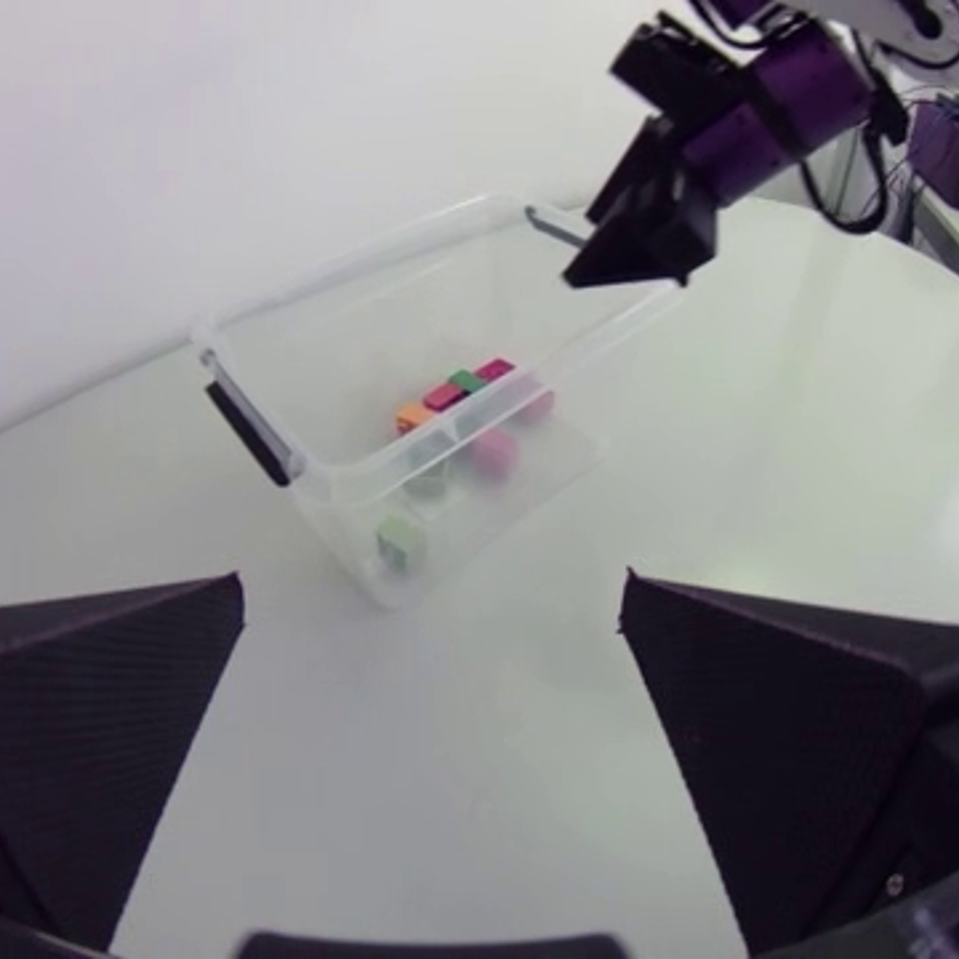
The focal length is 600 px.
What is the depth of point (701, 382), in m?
0.551
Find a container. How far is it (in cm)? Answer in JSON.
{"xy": [446, 302], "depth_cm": 48.7}
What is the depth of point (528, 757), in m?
0.330
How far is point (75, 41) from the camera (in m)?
0.394
